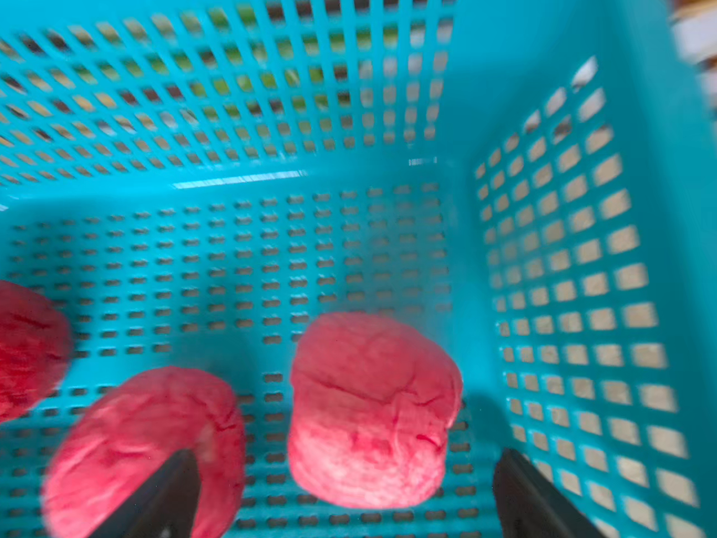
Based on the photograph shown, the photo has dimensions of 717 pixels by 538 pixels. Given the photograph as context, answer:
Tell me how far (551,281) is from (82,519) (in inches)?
7.12

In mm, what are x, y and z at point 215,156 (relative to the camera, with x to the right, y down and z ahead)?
(-79, -58, 201)

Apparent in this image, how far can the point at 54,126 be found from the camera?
172mm

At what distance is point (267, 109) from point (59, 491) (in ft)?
0.524

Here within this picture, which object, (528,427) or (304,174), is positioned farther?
(304,174)

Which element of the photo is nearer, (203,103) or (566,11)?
(566,11)

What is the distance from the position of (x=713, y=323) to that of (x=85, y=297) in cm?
26.4

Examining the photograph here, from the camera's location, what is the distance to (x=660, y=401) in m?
0.108

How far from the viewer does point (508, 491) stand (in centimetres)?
9.2

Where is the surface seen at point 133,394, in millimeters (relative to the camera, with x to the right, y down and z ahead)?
(-83, 43, 135)

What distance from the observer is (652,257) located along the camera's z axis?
0.348ft

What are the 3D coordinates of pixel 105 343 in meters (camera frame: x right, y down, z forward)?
(-0.139, 0.038, 0.199)

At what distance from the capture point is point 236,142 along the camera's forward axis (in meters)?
0.190

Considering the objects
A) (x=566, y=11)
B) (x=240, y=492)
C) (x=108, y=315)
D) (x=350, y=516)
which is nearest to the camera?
(x=566, y=11)

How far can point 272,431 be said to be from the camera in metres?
0.189

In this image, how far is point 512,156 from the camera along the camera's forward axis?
0.544 ft

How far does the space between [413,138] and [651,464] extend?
15.5 cm

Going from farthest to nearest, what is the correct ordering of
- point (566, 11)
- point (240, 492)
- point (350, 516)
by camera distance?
point (350, 516) > point (240, 492) > point (566, 11)

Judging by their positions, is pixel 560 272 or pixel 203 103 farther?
pixel 203 103

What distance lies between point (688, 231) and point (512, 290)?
76 mm

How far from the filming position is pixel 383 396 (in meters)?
0.131

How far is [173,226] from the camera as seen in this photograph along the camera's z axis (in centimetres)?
21.0
